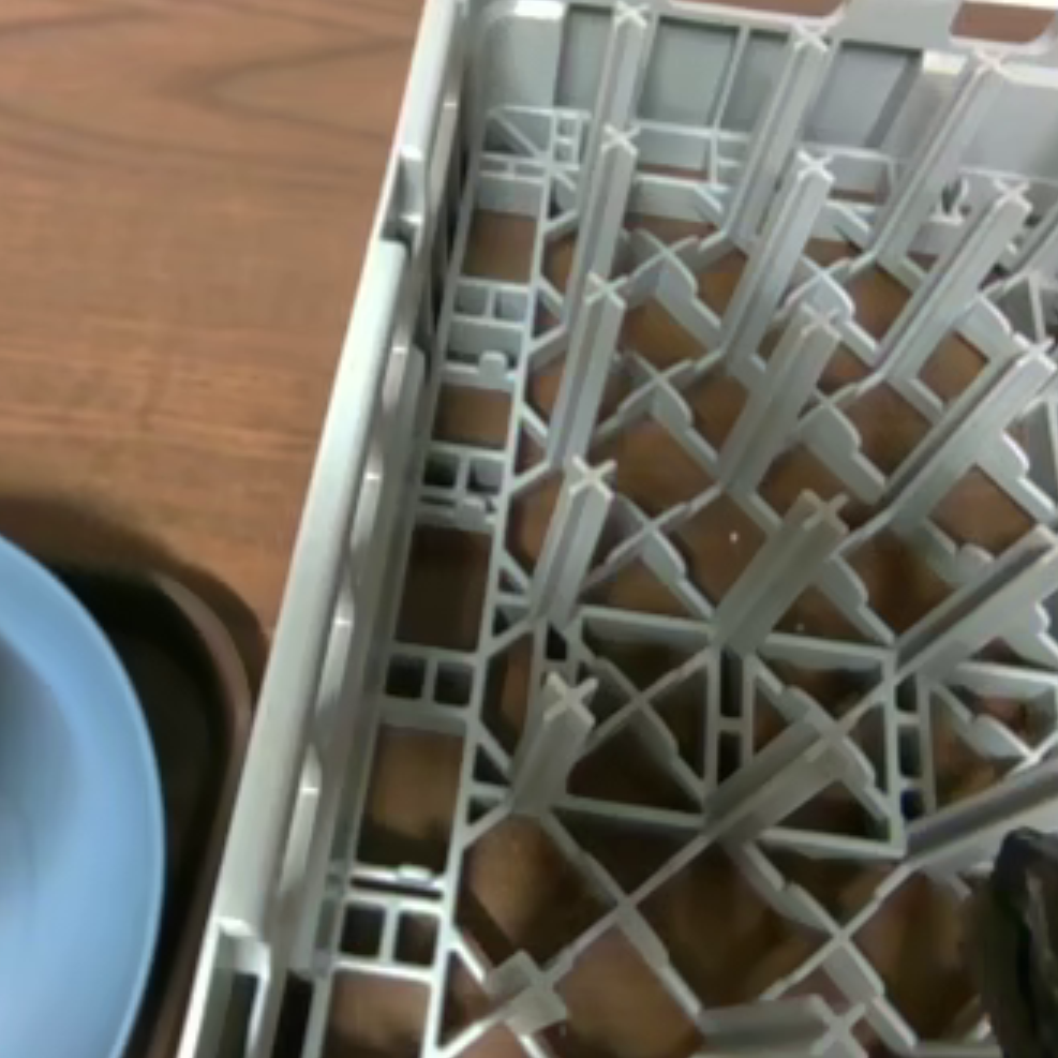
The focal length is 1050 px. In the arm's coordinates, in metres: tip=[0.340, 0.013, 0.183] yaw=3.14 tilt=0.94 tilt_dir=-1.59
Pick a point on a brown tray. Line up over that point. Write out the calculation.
Brown tray: pixel (181, 644)
Spot straight below the gripper: (434, 1047)
Offset right in the image ≈ -0.074 m
Offset up in the image ≈ 0.104 m
Image right, in the arm's axes = (cos(yaw), sin(yaw)) = (cos(3.14), sin(3.14)) = (-1.000, 0.002)
Image up, in the arm's axes = (-sin(yaw), cos(yaw)) = (-0.002, -1.000)
Move = offset right × image right + offset up × image up = -0.074 × (-1.000, 0.002) + 0.104 × (-0.002, -1.000) = (0.074, -0.104) m
Target = tip + move = (0.340, 0.013) + (0.074, -0.104) = (0.414, -0.091) m
Length of the move = √(0.074² + (-0.104)²) = 0.128 m
Lined up to begin with (within 0.02 m)? 0.128 ≥ 0.02, so no
